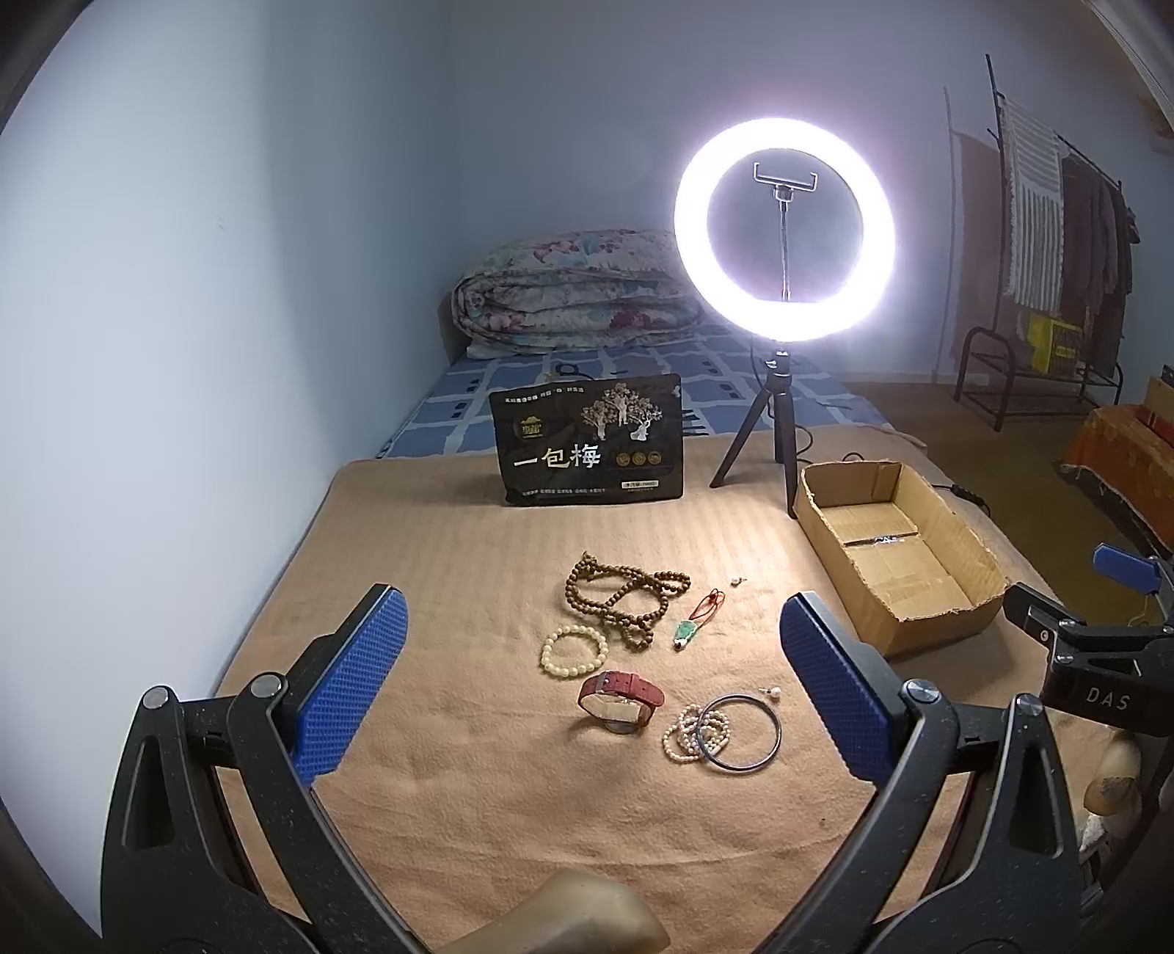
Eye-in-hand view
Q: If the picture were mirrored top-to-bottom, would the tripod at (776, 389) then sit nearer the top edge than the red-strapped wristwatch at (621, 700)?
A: No
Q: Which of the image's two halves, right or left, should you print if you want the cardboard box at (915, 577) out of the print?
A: Left
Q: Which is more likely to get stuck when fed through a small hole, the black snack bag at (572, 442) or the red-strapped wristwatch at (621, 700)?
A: The black snack bag
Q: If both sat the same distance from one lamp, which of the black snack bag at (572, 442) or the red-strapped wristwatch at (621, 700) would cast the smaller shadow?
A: The red-strapped wristwatch
